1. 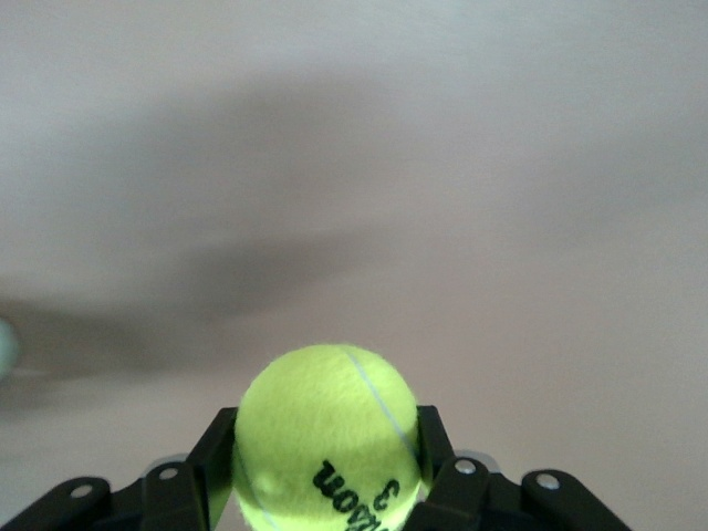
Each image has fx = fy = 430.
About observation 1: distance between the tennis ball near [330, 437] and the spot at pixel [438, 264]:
26.0 cm
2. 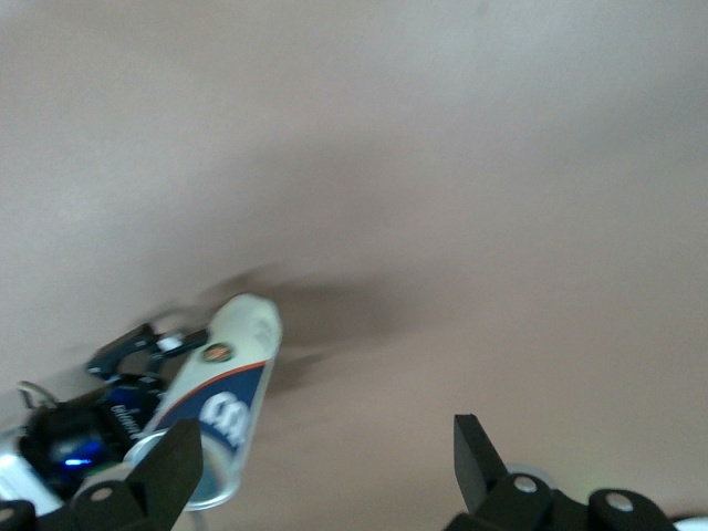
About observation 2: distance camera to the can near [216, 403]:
31.3 cm
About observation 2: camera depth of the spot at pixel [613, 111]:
39.0 cm
